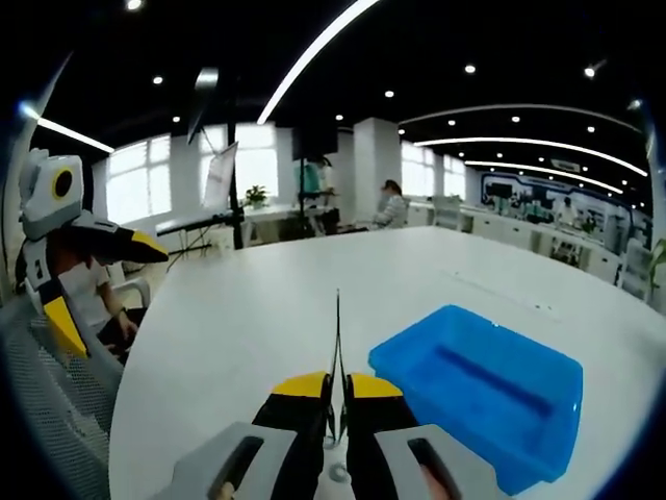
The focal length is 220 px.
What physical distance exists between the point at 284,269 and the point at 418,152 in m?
5.891

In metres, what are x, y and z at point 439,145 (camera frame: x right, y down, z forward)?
(2.838, -3.327, 4.830)

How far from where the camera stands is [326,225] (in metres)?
2.612

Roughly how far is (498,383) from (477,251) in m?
0.568

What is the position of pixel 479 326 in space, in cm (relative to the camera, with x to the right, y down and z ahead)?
(13.8, 5.6, 17.3)

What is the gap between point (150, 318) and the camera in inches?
9.99

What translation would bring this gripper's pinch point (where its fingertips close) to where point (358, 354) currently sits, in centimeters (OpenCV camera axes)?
(2.0, 2.9, 9.1)

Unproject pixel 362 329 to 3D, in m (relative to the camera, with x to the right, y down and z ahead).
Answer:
(0.033, 0.075, 0.259)

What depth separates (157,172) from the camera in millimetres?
2880

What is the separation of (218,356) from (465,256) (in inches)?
24.24

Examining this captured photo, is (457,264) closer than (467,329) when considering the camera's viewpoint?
No

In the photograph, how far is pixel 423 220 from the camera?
9.674 ft

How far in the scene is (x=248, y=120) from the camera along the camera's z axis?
3402 mm

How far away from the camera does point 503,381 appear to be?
0.143m

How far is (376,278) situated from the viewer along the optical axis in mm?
411

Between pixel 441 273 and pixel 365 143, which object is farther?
pixel 365 143

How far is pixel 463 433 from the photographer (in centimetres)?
8.3

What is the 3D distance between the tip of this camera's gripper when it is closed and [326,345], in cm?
11.0

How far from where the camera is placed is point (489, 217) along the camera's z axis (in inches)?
80.34

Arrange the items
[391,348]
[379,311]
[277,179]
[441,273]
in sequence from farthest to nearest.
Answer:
[277,179], [441,273], [379,311], [391,348]

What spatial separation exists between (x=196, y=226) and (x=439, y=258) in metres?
0.710

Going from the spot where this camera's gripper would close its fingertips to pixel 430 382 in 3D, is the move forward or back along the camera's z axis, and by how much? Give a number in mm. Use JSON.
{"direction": "forward", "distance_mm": 43}

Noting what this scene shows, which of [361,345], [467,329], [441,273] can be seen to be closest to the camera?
[467,329]

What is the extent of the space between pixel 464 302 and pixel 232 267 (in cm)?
48.7

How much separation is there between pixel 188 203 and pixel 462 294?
4506 millimetres

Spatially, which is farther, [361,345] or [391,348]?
[361,345]

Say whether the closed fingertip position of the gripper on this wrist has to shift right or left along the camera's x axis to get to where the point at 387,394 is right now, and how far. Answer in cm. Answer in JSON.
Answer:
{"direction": "right", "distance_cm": 1.7}
